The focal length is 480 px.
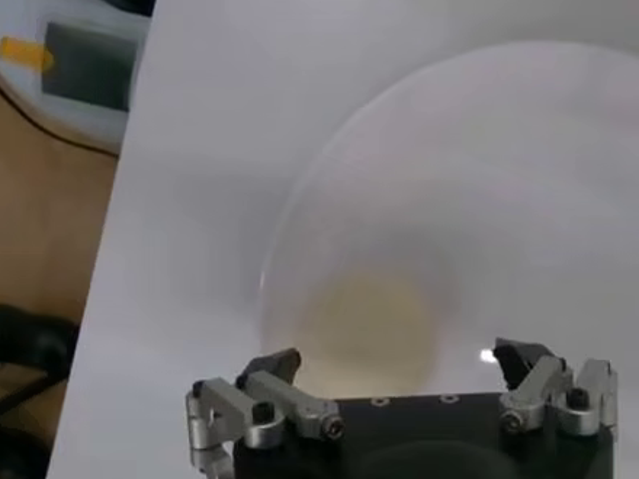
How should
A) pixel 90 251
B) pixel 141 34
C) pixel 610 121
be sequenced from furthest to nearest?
pixel 90 251 > pixel 141 34 > pixel 610 121

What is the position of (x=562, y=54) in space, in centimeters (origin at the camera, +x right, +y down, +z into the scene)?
(13.5, -10.3, 25.3)

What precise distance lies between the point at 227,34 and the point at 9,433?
110.7 cm

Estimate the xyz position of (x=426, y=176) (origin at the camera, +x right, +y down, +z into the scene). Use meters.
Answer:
(0.062, -0.037, 0.273)

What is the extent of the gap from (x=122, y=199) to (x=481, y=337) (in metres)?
0.232

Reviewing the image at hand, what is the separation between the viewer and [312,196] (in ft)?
0.914

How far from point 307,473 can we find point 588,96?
245 mm

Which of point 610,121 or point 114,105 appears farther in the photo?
point 114,105

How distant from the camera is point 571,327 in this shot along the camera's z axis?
0.872ft

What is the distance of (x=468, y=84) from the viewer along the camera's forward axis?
261 millimetres

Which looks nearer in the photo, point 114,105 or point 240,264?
point 240,264

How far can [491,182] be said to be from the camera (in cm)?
26.9

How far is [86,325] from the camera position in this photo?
308mm

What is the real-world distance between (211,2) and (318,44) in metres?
0.070

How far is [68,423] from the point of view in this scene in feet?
1.016

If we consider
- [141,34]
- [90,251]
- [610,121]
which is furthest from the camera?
[90,251]

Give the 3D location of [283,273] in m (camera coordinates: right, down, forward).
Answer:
(-0.020, 0.020, 0.282)

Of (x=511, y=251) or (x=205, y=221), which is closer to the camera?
(x=511, y=251)

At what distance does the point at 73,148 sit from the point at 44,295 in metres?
0.323

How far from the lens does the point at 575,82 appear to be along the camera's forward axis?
25.4cm

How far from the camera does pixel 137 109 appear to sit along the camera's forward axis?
304 millimetres

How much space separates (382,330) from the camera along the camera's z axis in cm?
27.9

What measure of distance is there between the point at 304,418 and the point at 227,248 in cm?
16.5
